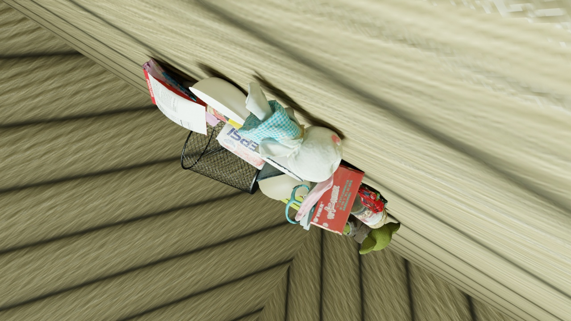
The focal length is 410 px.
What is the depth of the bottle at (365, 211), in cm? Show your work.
Opposite edges: (353, 203), (385, 222)
Actual size ≈ 8.6 cm
Size in the image = √((385 - 353)² + (222 - 203)²) = 37 px
Distance = focal length · actual size / size in the image = 410 · 8.6 / 37 = 95.3 cm
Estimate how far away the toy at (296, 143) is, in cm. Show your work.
Opposite edges: (249, 83), (322, 195)
Actual size ≈ 17.7 cm
Size in the image = √((322 - 249)² + (195 - 83)²) = 134 px
Distance = focal length · actual size / size in the image = 410 · 17.7 / 134 = 54.2 cm
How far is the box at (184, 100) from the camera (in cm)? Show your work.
Opposite edges: (143, 64), (215, 125)
Actual size ≈ 22.3 cm
Size in the image = √((215 - 143)² + (125 - 64)²) = 94 px
Distance = focal length · actual size / size in the image = 410 · 22.3 / 94 = 97.3 cm
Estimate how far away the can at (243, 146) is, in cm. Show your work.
Opposite edges: (219, 131), (265, 162)
Actual size ≈ 13.3 cm
Size in the image = √((265 - 219)² + (162 - 131)²) = 55 px
Distance = focal length · actual size / size in the image = 410 · 13.3 / 55 = 99.1 cm
